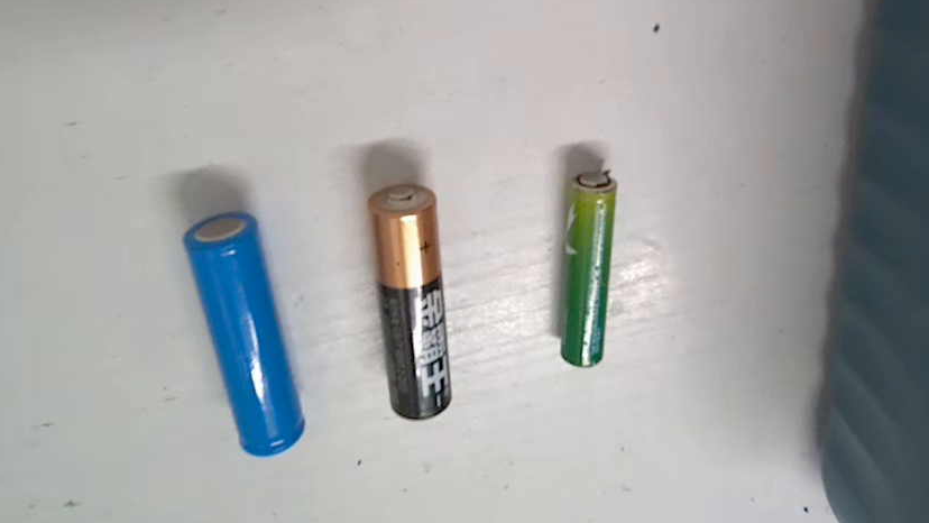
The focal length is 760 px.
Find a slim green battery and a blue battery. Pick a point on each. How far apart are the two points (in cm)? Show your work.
Slim green battery: pixel (585, 275), depth ≈ 16.5 cm
Blue battery: pixel (242, 331), depth ≈ 14.7 cm
Gap in the image plane ≈ 6.9 cm
Depth gap = 16.5 − 14.7 = 1.8 cm
Distance = √(gap in the image plane² + depth gap²) = √(6.9² + 1.8²) = 7.1 cm
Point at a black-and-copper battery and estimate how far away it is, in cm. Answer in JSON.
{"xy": [414, 303], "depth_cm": 15.3}
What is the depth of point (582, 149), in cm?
16.3
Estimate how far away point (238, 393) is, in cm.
15.3
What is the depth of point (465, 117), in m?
0.154
